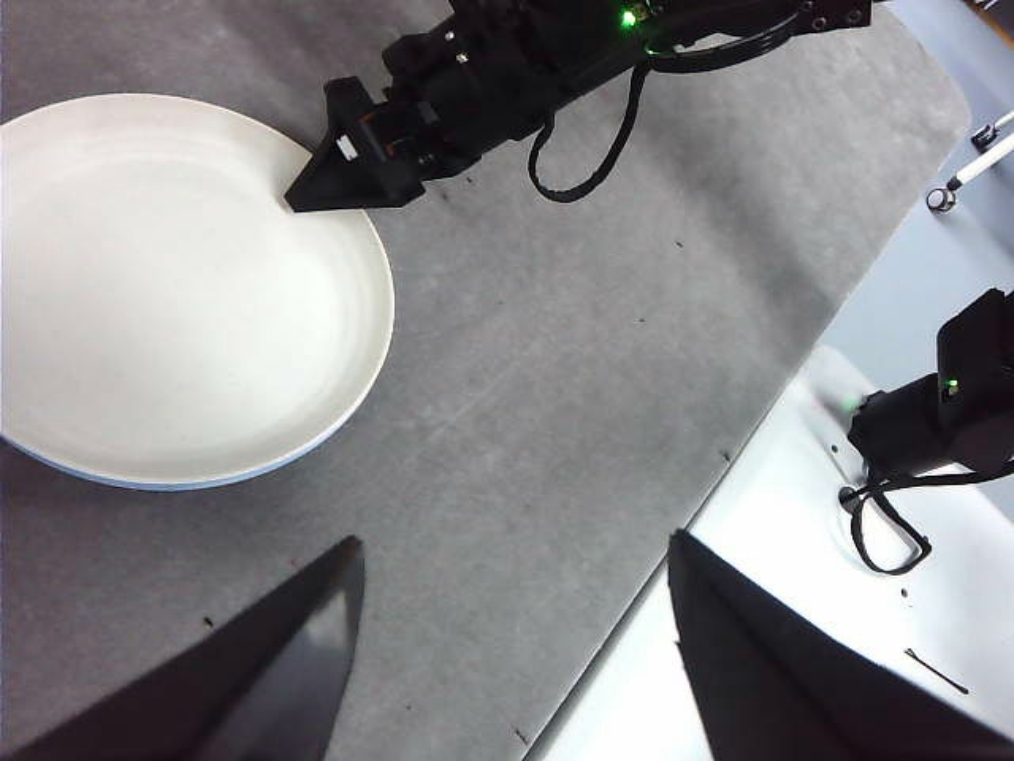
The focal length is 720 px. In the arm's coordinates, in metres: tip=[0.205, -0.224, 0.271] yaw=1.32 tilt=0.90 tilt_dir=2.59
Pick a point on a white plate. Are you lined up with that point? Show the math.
White plate: at (160, 303)
Spot straight below the gripper: (328, 685)
Gap right in the image: about -0.101 m
Gap up in the image: about 0.158 m
Image right, in the arm's axes = (cos(yaw), sin(yaw)) = (cos(1.32), sin(1.32)) = (0.248, 0.969)
Image up, in the arm's axes = (-sin(yaw), cos(yaw)) = (-0.969, 0.248)
Move = gap right * image right + gap up * image up = -0.101 * (0.248, 0.969) + 0.158 * (-0.969, 0.248) = (-0.178, -0.059) m
Target = tip + move = (0.205, -0.224) + (-0.178, -0.059) = (0.027, -0.283) m
Distance to move = sqrt((-0.178)^2 + (-0.059)^2) = 0.188 m
Lined up (within 0.02 m)? 0.188 >= 0.02, so no
